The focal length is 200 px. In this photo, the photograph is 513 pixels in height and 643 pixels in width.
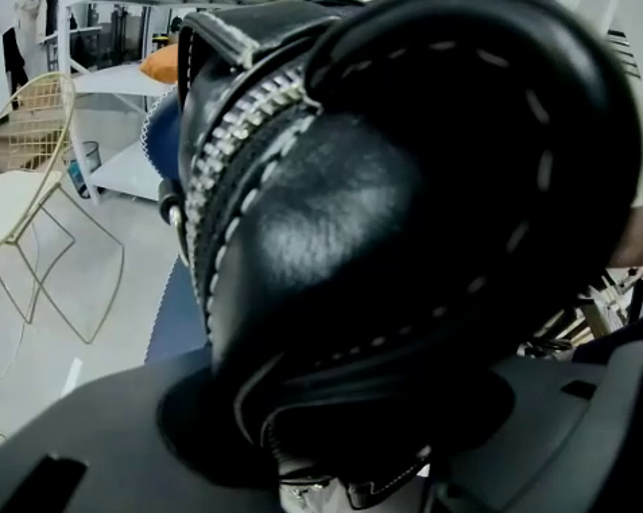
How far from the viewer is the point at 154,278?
2.631 ft

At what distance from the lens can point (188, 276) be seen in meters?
0.37

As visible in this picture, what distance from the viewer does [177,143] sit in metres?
0.25

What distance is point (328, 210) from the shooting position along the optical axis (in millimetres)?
66

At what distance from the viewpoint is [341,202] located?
64 millimetres
